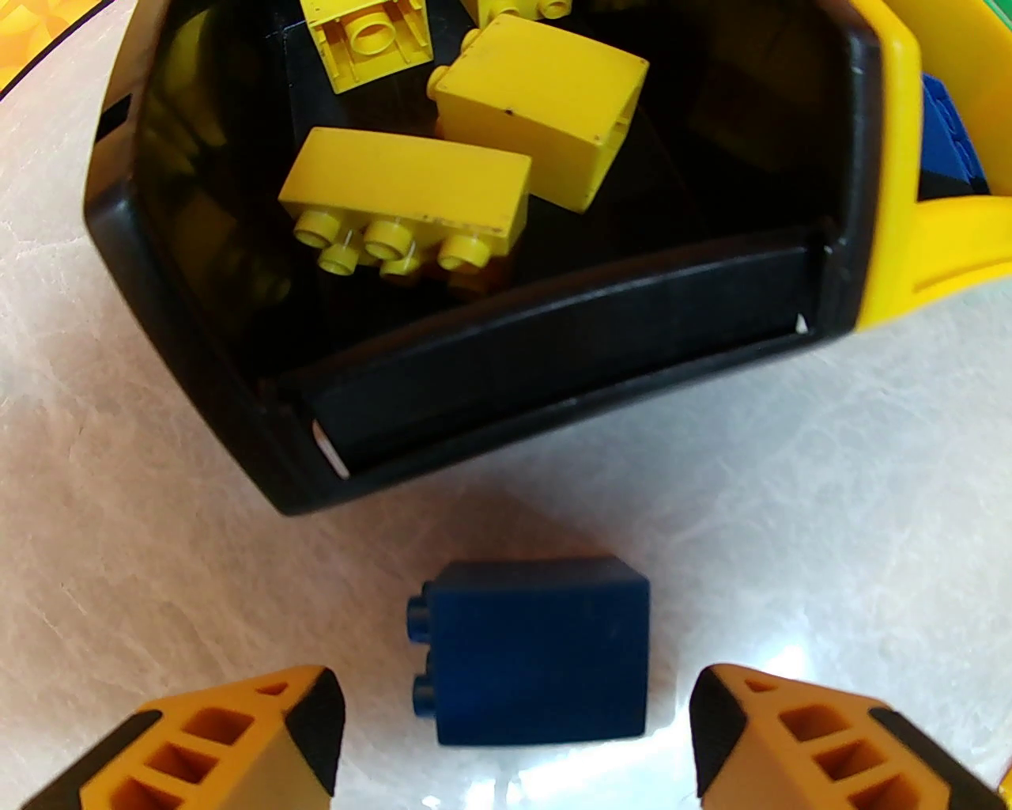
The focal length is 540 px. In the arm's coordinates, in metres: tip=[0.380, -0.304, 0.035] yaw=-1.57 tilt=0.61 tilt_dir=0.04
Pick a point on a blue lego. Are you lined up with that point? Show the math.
Blue lego: at (539, 651)
Spot straight below the gripper: (476, 670)
Offset right in the image ≈ 0.011 m
Offset up in the image ≈ 0.006 m
Image right, in the arm's axes = (cos(yaw), sin(yaw)) = (cos(-1.57), sin(-1.57)) = (0.001, -1.000)
Image up, in the arm's axes = (-sin(yaw), cos(yaw)) = (1.000, 0.001)
Move = offset right × image right + offset up × image up = 0.011 × (0.001, -1.000) + 0.006 × (1.000, 0.001) = (0.006, -0.011) m
Target = tip + move = (0.380, -0.304) + (0.006, -0.011) = (0.386, -0.315) m
Distance to move = √(0.006² + (-0.011)²) = 0.013 m
Lined up (within 0.02 m)? 0.013 < 0.02, so yes
